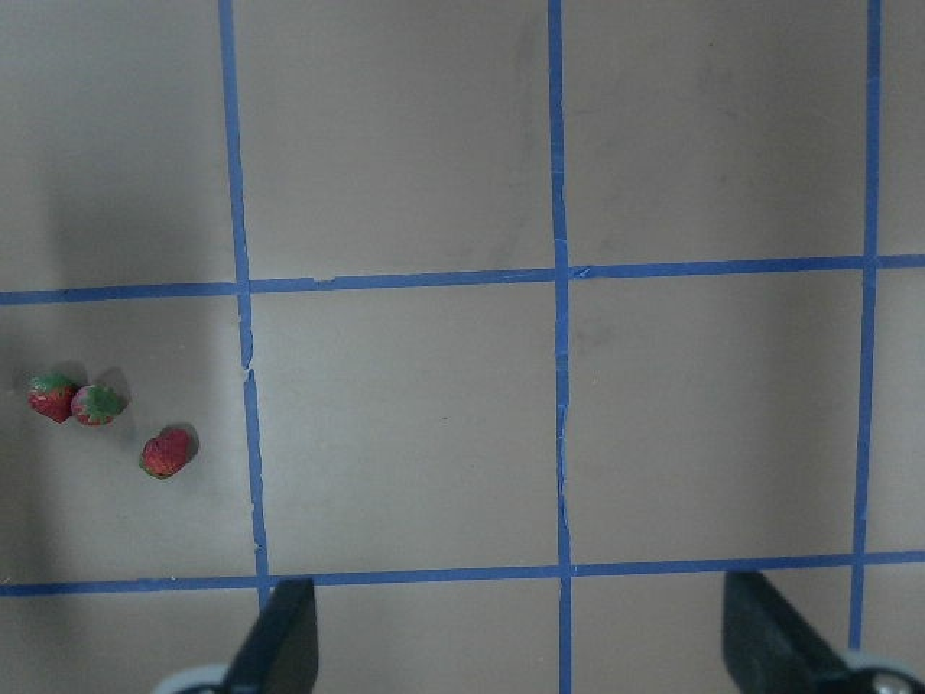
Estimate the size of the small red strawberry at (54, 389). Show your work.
Actual size ≈ 3.3 cm
Opposite edges: (42, 414), (62, 374)
Size in pixels = √((62 − 42)² + (414 − 374)²) = 45 px
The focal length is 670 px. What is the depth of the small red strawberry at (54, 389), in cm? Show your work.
Distance from the camera = focal length × actual size ÷ size in pixels = 670 × 3.3 ÷ 45 = 49.1 cm
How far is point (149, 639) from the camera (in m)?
0.55
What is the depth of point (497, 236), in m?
0.51
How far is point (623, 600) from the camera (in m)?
0.55
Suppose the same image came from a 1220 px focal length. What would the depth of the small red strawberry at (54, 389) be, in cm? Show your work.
Distance from the camera = focal length × actual size ÷ size in pixels = 1220 × 3.3 ÷ 45 = 89.5 cm
